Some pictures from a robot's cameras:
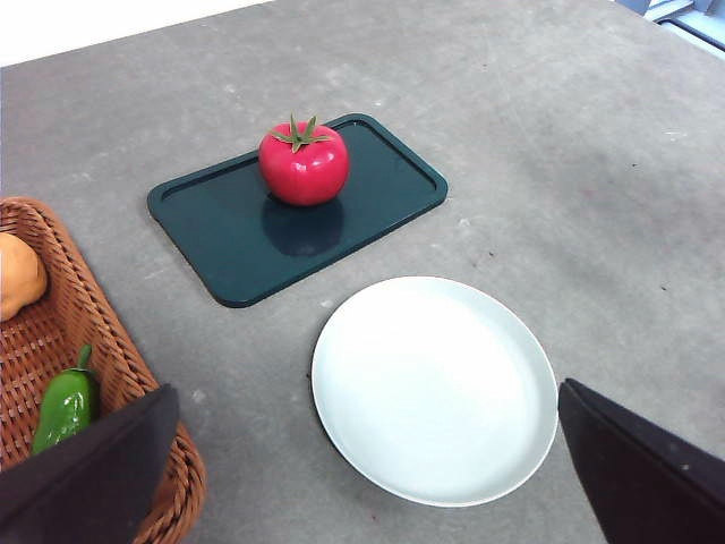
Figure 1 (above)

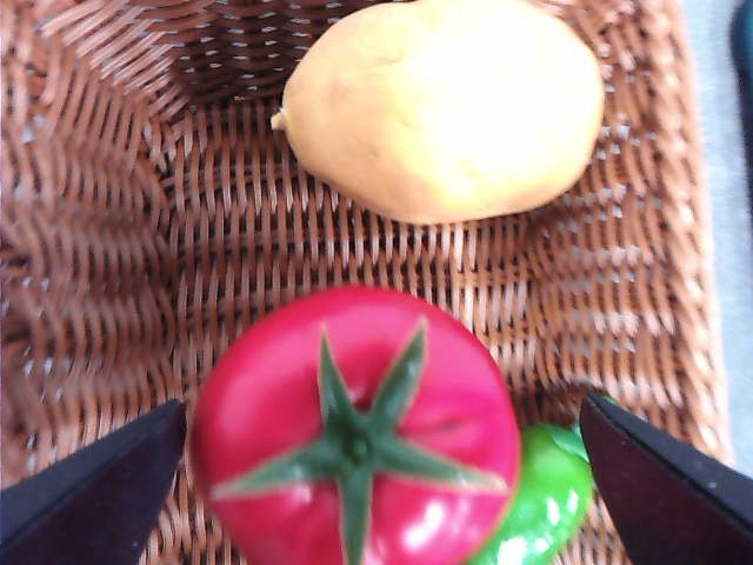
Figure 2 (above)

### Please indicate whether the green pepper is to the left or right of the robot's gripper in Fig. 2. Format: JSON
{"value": "right"}

